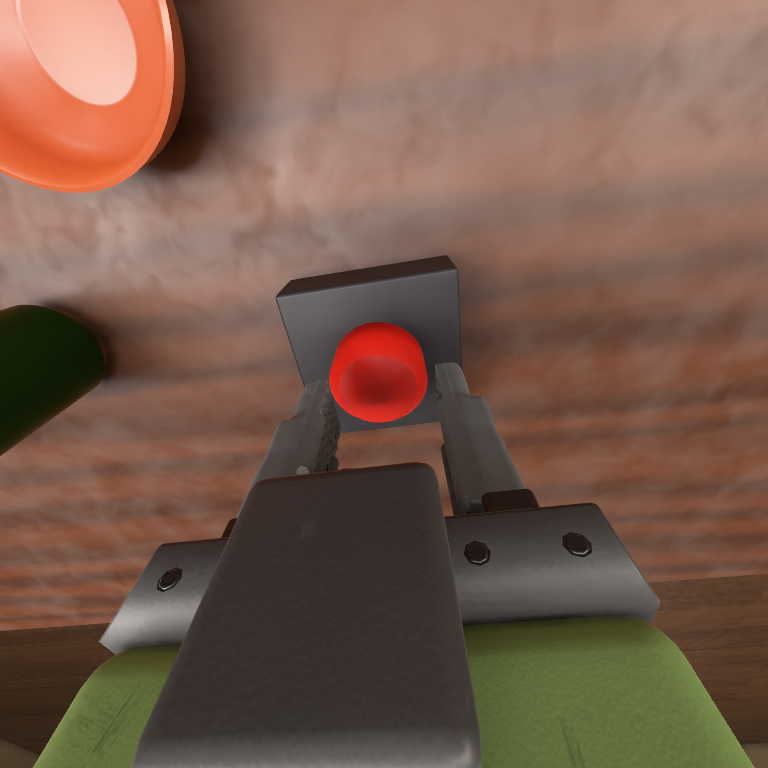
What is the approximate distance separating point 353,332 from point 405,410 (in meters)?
0.052

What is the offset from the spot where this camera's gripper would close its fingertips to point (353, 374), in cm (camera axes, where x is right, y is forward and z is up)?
(-1.6, 1.6, 1.1)

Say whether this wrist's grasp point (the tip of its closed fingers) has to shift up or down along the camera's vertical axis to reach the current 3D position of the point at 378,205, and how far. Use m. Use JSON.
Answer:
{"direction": "up", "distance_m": 0.108}

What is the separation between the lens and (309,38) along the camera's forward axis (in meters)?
0.159

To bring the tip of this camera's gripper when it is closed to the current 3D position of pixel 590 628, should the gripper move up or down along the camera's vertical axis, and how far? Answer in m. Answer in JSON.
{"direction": "down", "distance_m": 0.030}

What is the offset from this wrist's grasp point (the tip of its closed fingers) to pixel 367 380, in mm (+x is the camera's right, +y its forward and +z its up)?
(-9, 17, 8)

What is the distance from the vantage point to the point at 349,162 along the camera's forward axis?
0.604 ft

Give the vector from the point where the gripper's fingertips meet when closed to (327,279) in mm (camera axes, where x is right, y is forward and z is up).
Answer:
(-33, 40, 67)

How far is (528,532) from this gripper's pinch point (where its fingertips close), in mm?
100

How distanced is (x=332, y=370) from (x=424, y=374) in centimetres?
4.9

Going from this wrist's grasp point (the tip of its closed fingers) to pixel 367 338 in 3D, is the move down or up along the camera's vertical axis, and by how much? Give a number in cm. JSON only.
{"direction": "up", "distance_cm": 2.9}

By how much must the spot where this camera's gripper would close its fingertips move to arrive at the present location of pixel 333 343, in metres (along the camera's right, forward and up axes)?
(-0.030, 0.041, 0.030)

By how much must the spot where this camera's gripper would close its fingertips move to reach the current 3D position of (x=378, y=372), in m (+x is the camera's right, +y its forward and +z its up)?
(-0.003, 0.015, 0.012)

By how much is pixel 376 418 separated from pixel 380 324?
52 millimetres

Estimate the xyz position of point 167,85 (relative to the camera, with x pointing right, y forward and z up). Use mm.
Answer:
(-84, 133, 116)

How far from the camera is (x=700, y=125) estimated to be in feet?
0.574

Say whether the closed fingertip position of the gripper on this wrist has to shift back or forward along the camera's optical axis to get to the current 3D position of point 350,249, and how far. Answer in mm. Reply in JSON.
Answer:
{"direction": "forward", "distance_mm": 49}

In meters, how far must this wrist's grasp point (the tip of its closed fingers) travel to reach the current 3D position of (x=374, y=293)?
0.061

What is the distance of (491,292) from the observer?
0.723 ft

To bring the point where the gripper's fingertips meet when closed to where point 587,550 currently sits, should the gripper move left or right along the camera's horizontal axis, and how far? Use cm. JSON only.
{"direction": "right", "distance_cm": 3.5}
